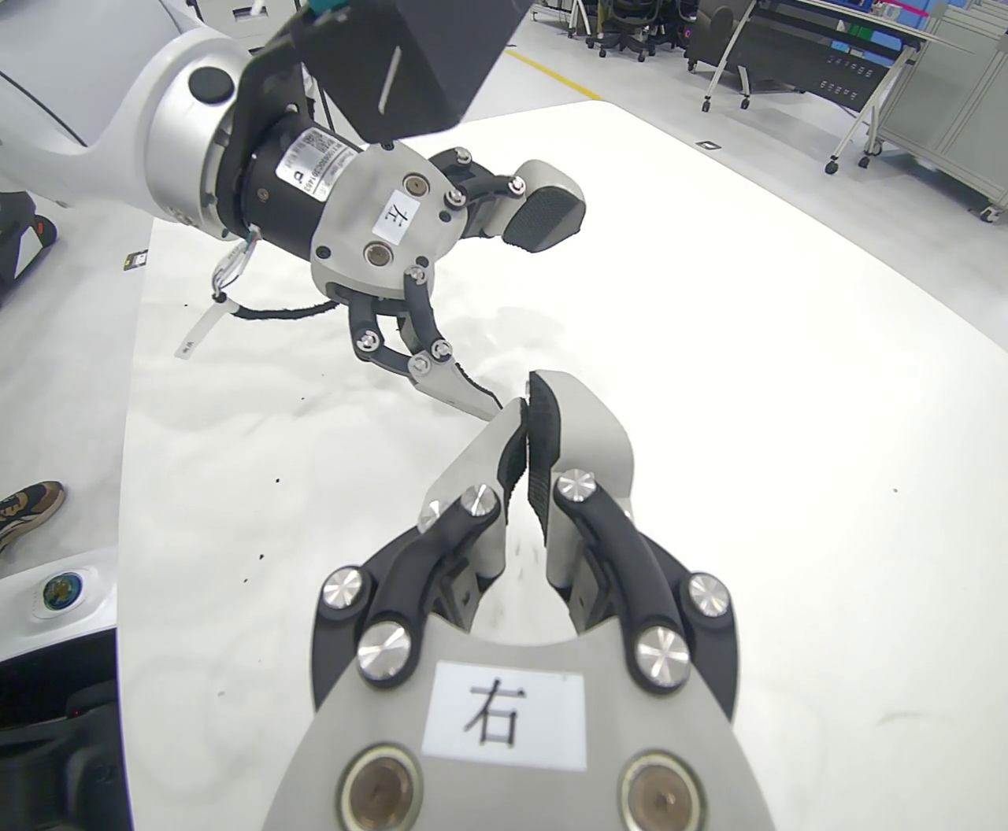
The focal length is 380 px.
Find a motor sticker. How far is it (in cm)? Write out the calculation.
Pixel: (311, 166)
Opposite edges: (290, 145), (337, 178)
Size in the image = sqrt((337 - 290)^2 + (178 - 145)^2) = 57 px
Actual size ≈ 2.1 cm
Distance = focal length * actual size / size in the image = 380 * 2.1 / 57 = 14.0 cm
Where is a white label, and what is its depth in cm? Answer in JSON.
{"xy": [394, 217], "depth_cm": 16.2}
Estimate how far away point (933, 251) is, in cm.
162.9
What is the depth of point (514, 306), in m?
0.283
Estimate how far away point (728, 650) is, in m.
0.064
